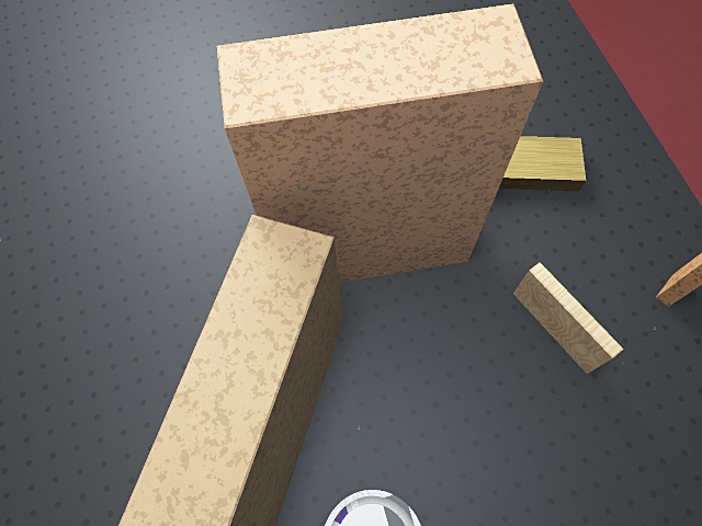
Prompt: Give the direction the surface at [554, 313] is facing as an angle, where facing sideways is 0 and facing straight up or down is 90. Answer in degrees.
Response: 0°

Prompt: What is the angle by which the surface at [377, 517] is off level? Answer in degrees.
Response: 0°

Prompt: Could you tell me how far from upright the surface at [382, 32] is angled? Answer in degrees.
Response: 90°

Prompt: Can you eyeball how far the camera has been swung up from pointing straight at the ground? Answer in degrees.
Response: 23°

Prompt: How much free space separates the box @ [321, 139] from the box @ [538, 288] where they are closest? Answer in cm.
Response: 3.5cm

